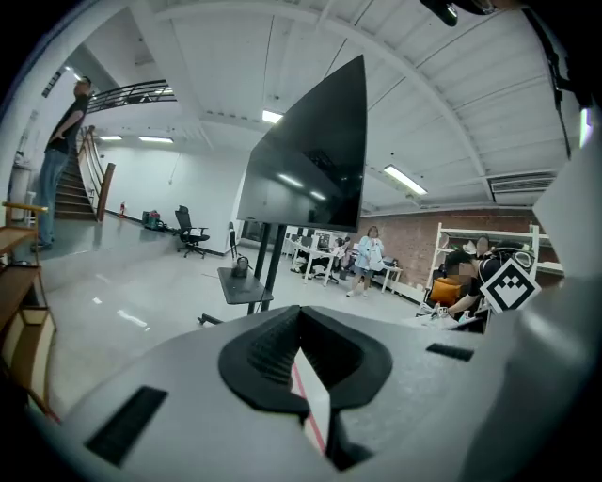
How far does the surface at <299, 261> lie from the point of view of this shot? 393.6cm
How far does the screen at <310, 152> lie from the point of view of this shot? 46.5cm
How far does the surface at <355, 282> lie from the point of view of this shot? 302.4cm
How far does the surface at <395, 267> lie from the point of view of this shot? 349.5cm
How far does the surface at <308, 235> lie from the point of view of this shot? 358.9cm
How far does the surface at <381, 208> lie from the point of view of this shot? 511.5cm
